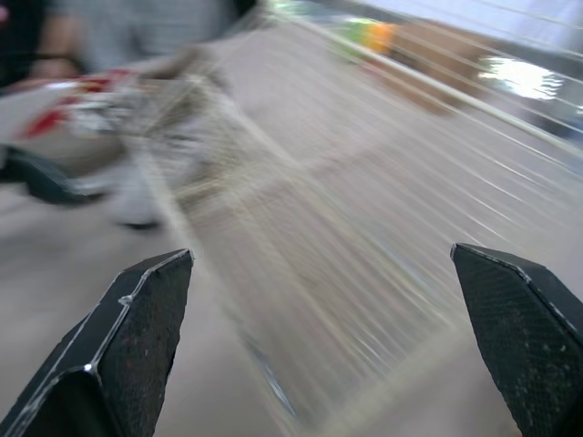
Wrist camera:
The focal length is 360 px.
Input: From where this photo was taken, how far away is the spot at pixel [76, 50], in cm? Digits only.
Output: 86.3
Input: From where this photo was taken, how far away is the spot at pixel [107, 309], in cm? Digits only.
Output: 6.5
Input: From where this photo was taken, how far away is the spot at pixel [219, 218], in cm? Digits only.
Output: 34.8
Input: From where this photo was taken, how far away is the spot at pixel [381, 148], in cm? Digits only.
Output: 41.9
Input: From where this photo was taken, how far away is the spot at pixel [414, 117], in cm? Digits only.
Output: 46.9
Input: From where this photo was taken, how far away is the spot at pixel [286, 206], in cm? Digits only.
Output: 35.8
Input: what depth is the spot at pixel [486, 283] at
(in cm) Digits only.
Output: 8.3
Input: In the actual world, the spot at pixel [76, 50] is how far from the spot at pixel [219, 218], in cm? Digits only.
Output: 80.2
